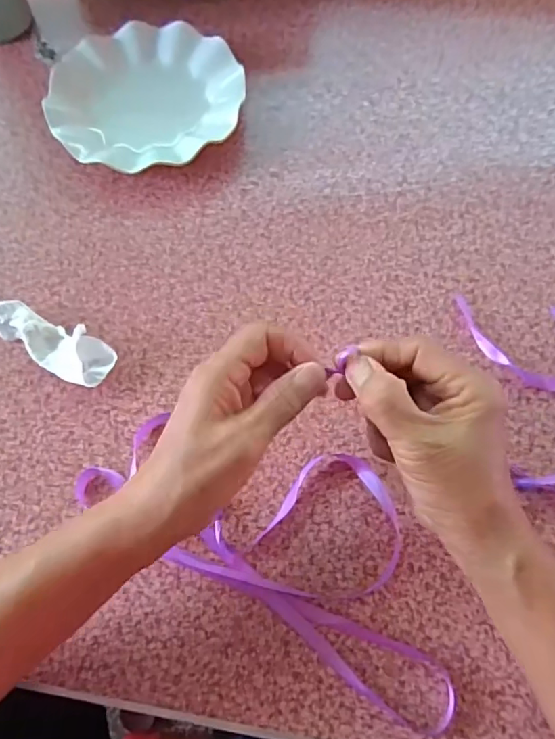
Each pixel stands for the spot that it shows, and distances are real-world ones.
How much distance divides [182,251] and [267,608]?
0.29 metres

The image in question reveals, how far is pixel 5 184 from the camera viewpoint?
48.3 centimetres

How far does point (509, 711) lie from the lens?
31.9 cm

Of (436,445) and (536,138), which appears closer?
(436,445)

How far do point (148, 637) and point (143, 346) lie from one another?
21.1 centimetres

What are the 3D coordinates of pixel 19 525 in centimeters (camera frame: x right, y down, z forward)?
(-18.2, 11.1, 35.9)

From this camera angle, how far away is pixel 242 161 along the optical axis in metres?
0.50

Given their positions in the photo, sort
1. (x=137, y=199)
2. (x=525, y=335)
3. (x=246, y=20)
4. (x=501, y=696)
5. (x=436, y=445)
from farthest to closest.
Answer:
1. (x=246, y=20)
2. (x=137, y=199)
3. (x=525, y=335)
4. (x=501, y=696)
5. (x=436, y=445)

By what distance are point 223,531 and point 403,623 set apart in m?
0.13

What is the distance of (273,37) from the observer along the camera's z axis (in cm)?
56.2

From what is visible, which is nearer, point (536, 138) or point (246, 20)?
point (536, 138)

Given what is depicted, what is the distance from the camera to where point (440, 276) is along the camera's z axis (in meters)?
0.45

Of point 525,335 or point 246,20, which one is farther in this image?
point 246,20

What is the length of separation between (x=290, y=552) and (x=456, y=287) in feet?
0.82

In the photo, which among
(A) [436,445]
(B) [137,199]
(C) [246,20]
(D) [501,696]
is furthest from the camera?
(C) [246,20]

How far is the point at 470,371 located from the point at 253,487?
169 mm

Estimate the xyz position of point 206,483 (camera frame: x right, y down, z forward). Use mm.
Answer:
(-37, 59, 265)

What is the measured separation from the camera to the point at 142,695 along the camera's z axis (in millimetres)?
317

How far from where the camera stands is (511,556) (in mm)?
270

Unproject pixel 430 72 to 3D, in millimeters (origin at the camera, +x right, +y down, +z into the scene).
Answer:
(146, -287, 544)

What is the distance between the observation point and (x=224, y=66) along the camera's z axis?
0.52 metres

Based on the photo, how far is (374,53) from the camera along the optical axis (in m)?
0.55

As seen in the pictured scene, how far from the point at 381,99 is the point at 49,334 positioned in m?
0.38
